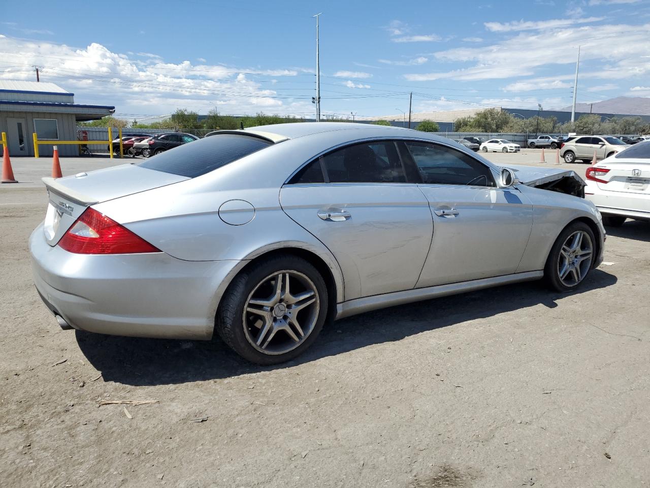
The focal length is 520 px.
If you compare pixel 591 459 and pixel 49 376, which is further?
pixel 49 376

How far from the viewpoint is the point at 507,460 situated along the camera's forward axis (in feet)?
7.85

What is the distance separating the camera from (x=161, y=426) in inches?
102

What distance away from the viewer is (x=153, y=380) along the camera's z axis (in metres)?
3.04

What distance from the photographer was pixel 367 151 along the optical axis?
3.69 m

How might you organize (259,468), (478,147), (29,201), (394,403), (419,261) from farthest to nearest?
(478,147)
(29,201)
(419,261)
(394,403)
(259,468)

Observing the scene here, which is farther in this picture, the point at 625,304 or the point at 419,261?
the point at 625,304

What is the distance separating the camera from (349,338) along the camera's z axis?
3719mm

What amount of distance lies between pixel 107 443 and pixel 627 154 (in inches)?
320

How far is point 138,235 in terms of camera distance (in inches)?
110

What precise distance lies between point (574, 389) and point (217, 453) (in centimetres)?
208

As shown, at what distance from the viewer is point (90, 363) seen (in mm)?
3221

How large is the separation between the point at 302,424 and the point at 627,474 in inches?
59.2

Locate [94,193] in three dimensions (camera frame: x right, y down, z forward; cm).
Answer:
(-134, -29, 300)

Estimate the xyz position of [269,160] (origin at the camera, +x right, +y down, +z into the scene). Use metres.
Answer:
(-0.35, -0.53, 3.28)

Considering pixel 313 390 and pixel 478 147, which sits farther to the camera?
pixel 478 147

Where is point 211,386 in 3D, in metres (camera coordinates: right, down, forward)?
(-0.65, 0.82, 2.98)

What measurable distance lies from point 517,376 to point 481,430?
2.33 ft

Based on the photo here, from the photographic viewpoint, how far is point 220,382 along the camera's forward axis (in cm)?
304

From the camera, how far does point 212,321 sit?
3016 mm

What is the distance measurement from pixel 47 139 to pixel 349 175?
36131mm

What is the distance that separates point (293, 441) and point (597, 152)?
104 feet

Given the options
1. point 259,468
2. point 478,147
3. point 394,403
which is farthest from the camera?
point 478,147
